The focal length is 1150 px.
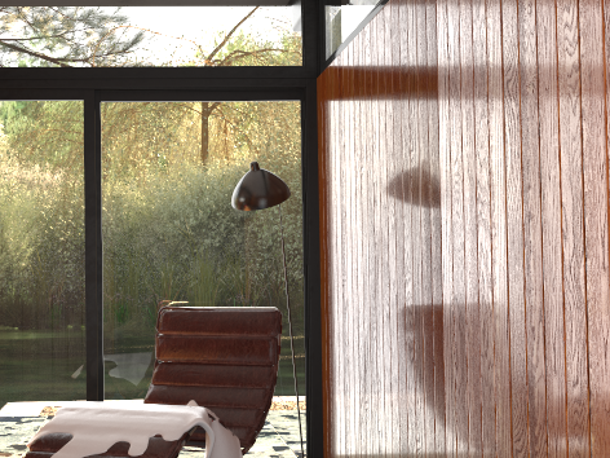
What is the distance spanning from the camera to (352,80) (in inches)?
183

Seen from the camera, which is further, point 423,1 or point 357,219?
point 357,219

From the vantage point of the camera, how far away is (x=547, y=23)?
2.44 meters

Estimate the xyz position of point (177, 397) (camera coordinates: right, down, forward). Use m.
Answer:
(-0.54, 0.72, 4.87)

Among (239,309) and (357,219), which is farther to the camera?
(239,309)

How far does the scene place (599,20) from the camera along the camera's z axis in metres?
2.17

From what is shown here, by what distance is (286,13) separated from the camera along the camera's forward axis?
221 inches

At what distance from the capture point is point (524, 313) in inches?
103

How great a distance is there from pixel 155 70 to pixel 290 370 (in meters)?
1.60

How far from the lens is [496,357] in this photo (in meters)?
2.81

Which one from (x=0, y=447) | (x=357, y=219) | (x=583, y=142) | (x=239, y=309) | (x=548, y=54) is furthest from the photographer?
(x=0, y=447)

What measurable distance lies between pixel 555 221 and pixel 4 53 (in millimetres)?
3673

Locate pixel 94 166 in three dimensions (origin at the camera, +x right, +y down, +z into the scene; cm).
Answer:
(-101, -30, 545)

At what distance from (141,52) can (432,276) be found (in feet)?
8.47

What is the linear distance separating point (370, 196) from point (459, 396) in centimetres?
132

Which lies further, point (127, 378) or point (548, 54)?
point (127, 378)

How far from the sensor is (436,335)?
3.39 m

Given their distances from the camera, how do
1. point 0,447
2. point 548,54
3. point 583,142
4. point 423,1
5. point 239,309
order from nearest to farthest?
point 583,142, point 548,54, point 423,1, point 239,309, point 0,447

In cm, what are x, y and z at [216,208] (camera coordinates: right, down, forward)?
(-43, -10, 557)

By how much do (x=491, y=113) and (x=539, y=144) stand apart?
1.14ft

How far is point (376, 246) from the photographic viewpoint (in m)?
4.22

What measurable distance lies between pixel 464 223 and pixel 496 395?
49 centimetres

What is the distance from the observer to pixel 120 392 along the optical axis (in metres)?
5.48
